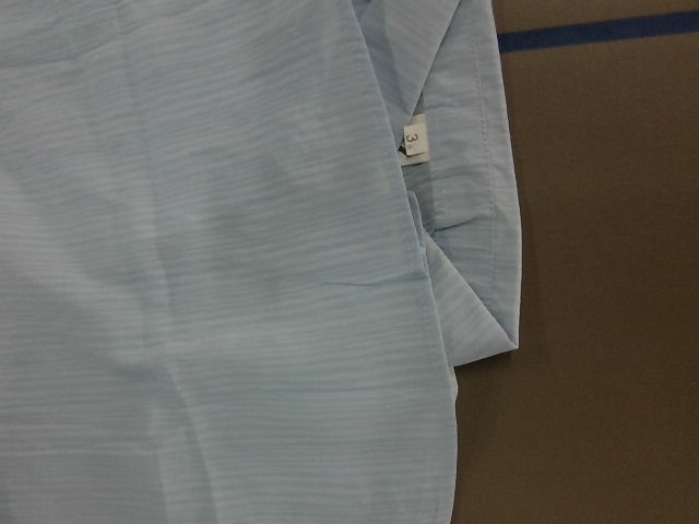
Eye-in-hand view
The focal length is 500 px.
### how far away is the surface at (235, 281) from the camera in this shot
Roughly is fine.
29 cm.

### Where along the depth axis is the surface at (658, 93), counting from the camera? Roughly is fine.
24 cm.

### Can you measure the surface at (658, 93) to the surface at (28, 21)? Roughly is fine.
37 cm.

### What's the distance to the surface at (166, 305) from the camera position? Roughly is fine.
30 cm.

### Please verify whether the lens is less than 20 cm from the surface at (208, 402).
No.

